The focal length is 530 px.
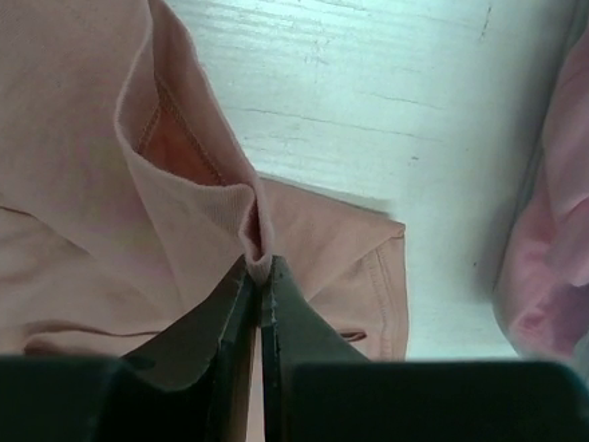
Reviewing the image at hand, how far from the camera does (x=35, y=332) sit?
0.676ft

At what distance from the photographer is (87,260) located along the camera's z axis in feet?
0.641

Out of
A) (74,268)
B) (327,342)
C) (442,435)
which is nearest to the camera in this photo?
(442,435)

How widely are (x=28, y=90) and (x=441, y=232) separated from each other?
7.15 inches

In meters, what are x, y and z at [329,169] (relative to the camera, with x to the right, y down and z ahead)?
(0.015, -0.022, 0.220)

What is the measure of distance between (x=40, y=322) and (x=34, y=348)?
0.013 metres

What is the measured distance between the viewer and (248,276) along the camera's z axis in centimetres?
12.6

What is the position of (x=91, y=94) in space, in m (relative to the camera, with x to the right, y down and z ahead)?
(-0.065, -0.041, 0.166)

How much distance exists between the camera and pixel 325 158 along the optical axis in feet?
0.713

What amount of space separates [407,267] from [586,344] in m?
0.090

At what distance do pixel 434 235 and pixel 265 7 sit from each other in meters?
0.128

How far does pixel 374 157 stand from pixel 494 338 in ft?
0.435

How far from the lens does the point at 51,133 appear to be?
6.61 inches

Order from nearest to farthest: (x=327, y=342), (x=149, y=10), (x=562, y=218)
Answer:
(x=327, y=342), (x=149, y=10), (x=562, y=218)

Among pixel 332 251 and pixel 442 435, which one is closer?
pixel 442 435

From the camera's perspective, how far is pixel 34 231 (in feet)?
0.613

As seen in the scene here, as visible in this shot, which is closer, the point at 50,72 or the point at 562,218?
the point at 50,72

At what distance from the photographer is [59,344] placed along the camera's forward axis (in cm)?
20.9

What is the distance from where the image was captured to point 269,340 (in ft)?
0.293

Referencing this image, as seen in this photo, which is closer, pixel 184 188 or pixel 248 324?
pixel 248 324

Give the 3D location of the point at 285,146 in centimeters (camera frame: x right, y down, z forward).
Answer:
(-0.4, -3.0, 21.0)

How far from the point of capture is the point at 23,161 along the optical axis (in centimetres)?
16.9

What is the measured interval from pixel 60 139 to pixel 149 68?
3.8 cm
